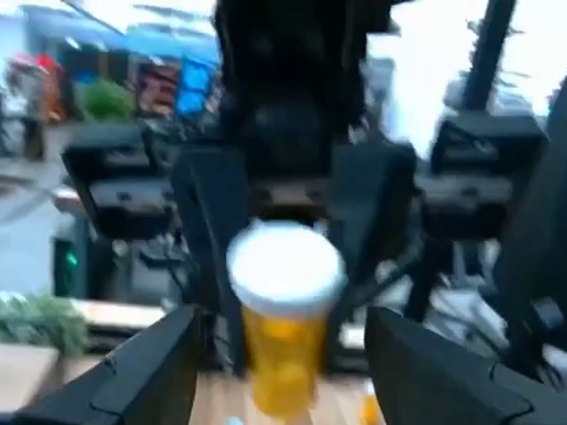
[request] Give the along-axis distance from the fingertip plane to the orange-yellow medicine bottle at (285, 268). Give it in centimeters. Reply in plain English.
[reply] In the gripper's forward direction, the gap from the tips to the orange-yellow medicine bottle at (285, 268) measures 0.5 centimeters.
